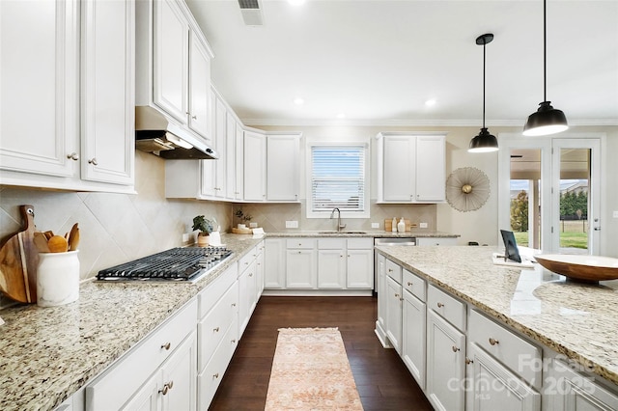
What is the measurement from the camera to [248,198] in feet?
13.1

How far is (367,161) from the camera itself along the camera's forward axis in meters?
4.54

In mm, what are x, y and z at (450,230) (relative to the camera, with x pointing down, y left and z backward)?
(413, -2371, -4543)

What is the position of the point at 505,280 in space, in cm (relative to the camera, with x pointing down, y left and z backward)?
(38, -101, -139)

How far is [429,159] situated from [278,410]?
12.5 feet

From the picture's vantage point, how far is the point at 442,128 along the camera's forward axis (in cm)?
455

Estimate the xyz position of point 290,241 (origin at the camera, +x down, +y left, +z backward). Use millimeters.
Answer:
(520, 271, -3896)

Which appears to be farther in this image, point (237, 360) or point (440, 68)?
point (440, 68)

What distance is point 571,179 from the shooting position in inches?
179

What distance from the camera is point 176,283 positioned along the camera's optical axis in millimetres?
1344

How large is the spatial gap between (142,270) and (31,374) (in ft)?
2.90

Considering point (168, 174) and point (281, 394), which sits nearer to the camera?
point (281, 394)

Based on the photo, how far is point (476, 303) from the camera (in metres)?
1.10

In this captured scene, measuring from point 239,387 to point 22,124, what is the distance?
76.3 inches

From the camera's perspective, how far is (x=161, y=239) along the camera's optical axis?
2.19m

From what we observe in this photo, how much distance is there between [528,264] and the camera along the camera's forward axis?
169 centimetres

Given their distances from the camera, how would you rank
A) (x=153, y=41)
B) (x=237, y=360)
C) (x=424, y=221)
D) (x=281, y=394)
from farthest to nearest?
(x=424, y=221), (x=237, y=360), (x=281, y=394), (x=153, y=41)

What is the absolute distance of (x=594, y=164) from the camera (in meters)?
4.56

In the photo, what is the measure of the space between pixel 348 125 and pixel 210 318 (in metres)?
3.76

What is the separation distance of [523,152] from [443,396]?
474cm

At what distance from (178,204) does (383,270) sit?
1999 mm

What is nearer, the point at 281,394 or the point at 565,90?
the point at 281,394

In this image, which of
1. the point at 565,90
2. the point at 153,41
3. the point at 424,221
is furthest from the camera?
the point at 424,221
